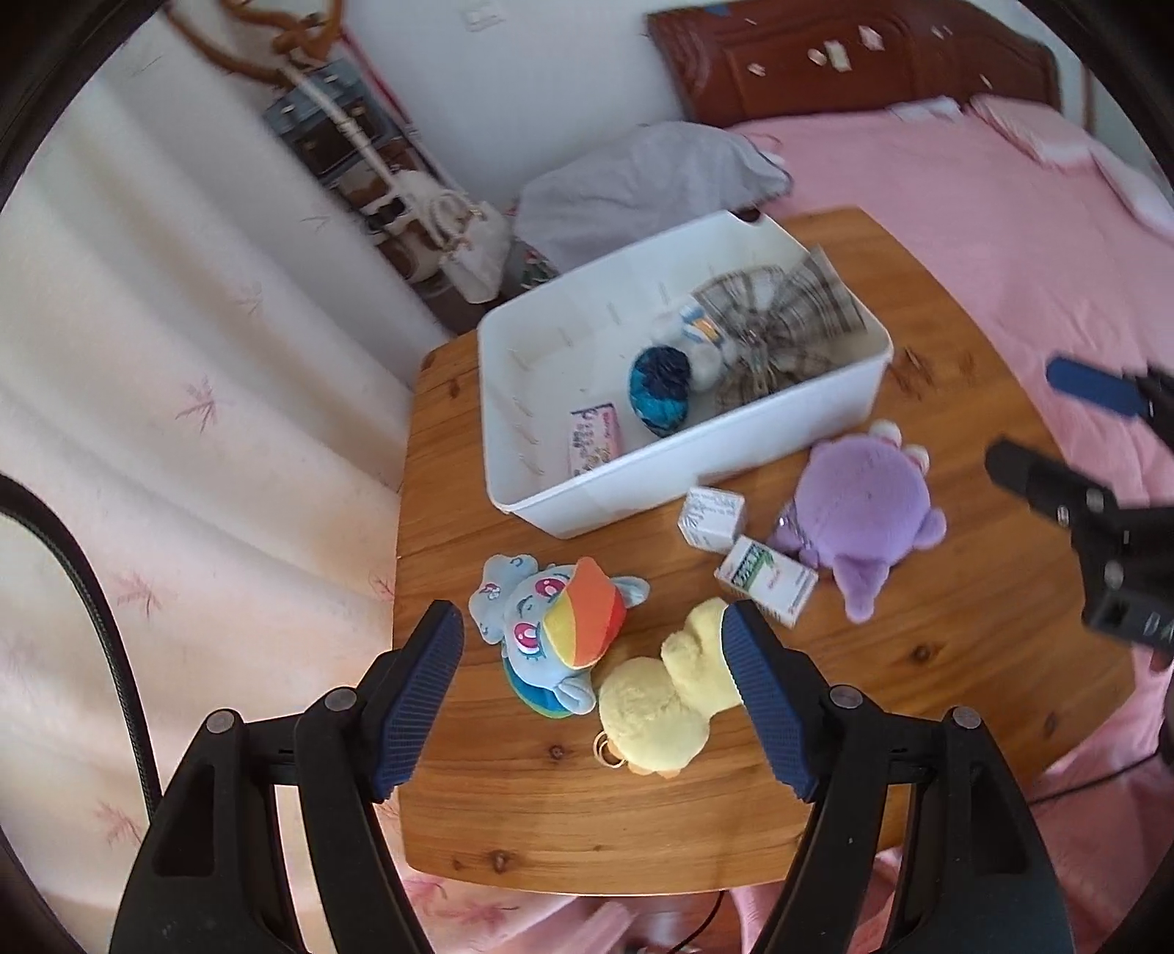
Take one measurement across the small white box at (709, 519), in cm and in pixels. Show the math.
Real span ≈ 4.3 cm
Endpoints: (681, 514), (744, 526)
Apparent span = sqrt((744 - 681)^2 + (526 - 514)^2) = 64 px
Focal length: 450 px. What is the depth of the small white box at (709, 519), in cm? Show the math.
Distance = focal length * real span / apparent span = 450 * 4.3 / 64 = 30.2 cm
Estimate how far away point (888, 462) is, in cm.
24.2
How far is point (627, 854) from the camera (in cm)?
23.5
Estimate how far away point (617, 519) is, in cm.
35.2
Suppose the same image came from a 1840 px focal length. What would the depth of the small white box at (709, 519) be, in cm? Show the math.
Distance = focal length * real span / apparent span = 1840 * 4.3 / 64 = 123.6 cm
